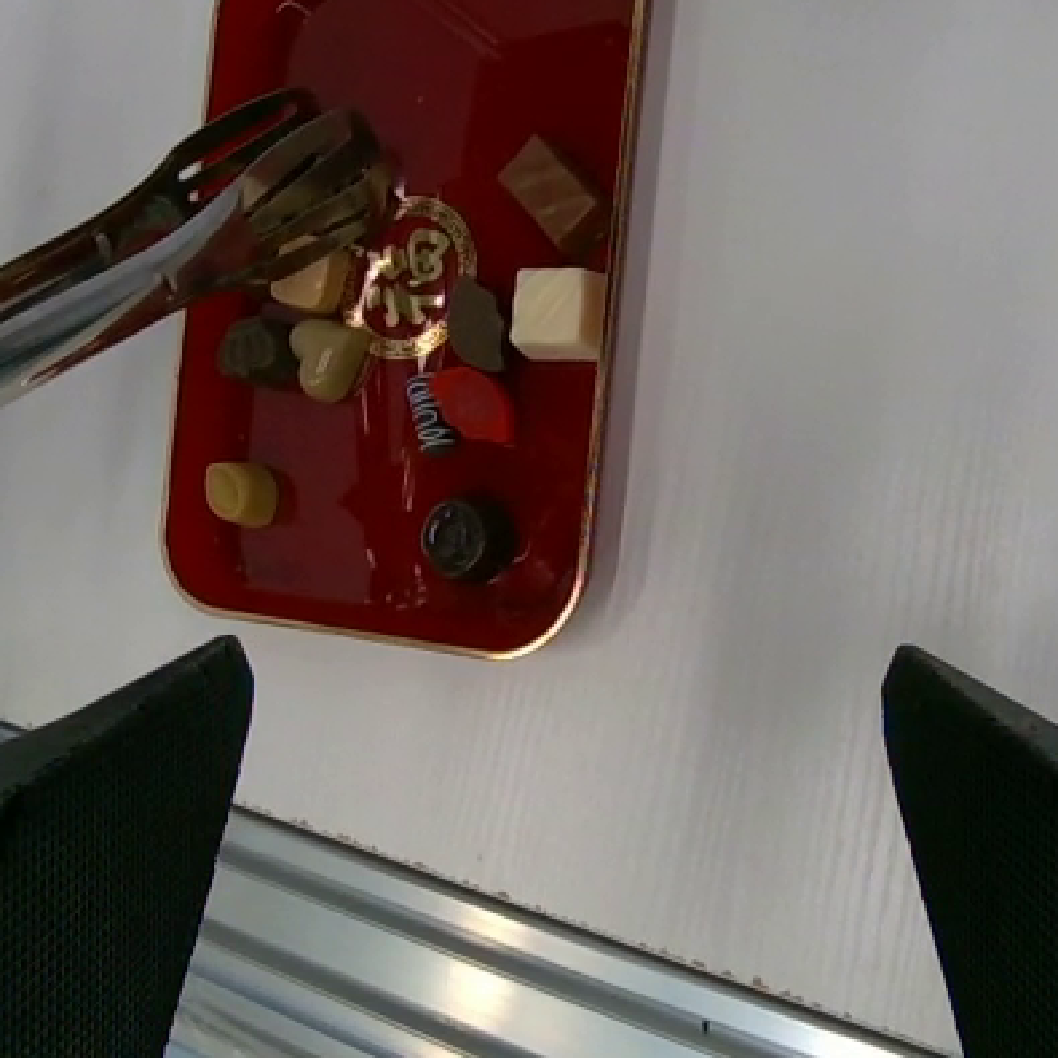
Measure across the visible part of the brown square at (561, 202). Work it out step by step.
Real size ≈ 3.7 cm
Edge pixels: (515, 153), (598, 241)
Size in pixels = √((598 - 515)² + (241 - 153)²) = 121 px
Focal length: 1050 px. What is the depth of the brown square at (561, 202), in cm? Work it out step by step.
Depth = focal length × real size / size in pixels = 1050 × 3.7 / 121 = 32.1 cm
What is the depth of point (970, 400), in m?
0.278
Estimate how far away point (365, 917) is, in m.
0.353
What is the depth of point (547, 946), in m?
0.325
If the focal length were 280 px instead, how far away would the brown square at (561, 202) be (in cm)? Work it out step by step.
Depth = focal length × real size / size in pixels = 280 × 3.7 / 121 = 8.6 cm
